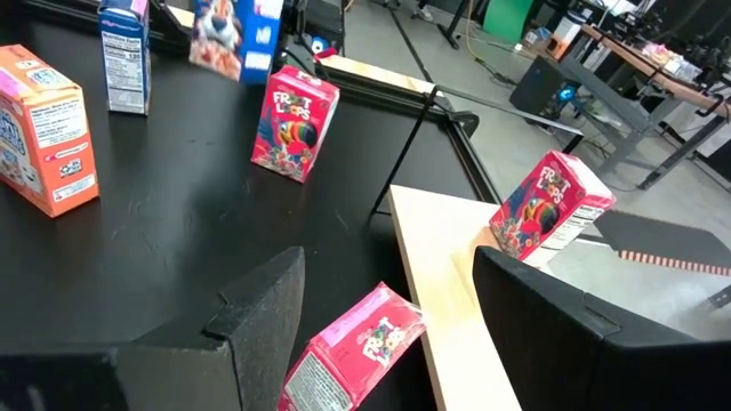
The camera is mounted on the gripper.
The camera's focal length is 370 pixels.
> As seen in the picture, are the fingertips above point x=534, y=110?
no
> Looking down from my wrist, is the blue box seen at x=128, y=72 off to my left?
yes
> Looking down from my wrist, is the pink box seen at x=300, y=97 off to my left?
yes
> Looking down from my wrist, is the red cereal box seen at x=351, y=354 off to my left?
yes
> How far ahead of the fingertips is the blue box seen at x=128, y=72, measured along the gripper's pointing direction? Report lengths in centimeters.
approx. 34.7 centimeters
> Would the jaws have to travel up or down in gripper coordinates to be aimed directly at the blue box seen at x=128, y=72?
up
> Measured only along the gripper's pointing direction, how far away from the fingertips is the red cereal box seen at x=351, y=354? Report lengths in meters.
approx. 0.066 meters
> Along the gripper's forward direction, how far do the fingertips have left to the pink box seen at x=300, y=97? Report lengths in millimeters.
approx. 327 millimeters
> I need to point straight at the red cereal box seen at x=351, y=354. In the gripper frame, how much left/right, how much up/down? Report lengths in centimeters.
1.8 centimeters to the left, 9.3 centimeters down
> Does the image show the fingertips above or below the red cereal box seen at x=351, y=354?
above
